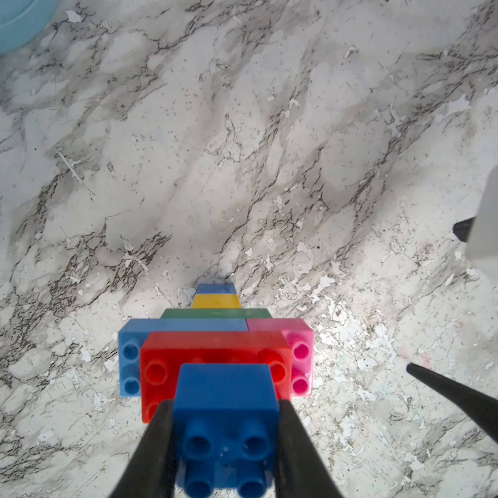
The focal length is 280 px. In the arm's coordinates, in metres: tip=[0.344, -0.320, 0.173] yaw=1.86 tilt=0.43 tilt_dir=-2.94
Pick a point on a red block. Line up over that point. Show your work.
Red block: at (169, 350)
Spot straight below the gripper: (218, 412)
Offset right in the picture ≈ -0.016 m
Offset up in the picture ≈ 0.018 m
Picture right, in the arm's axes = (cos(yaw), sin(yaw)) = (cos(1.86), sin(1.86)) = (-0.285, 0.958)
Picture up, in the arm's axes = (-sin(yaw), cos(yaw)) = (-0.958, -0.285)
Move = offset right × picture right + offset up × picture up = -0.016 × (-0.285, 0.958) + 0.018 × (-0.958, -0.285) = (-0.013, -0.020) m
Goal = tip + move = (0.344, -0.320) + (-0.013, -0.020) = (0.331, -0.340) m
Length of the move = √((-0.013)² + (-0.020)²) = 0.024 m
Lined up before the move (within 0.02 m)? 0.024 ≥ 0.02, so no
